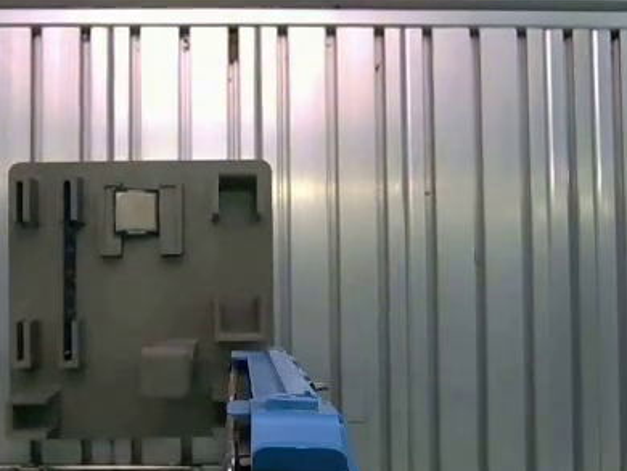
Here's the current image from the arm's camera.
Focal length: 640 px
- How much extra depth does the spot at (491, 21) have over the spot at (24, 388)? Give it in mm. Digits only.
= 86
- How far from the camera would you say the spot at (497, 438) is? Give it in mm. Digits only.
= 531
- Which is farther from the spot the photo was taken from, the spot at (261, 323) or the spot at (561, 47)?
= spot at (561, 47)
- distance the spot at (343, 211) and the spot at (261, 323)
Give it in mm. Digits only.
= 120
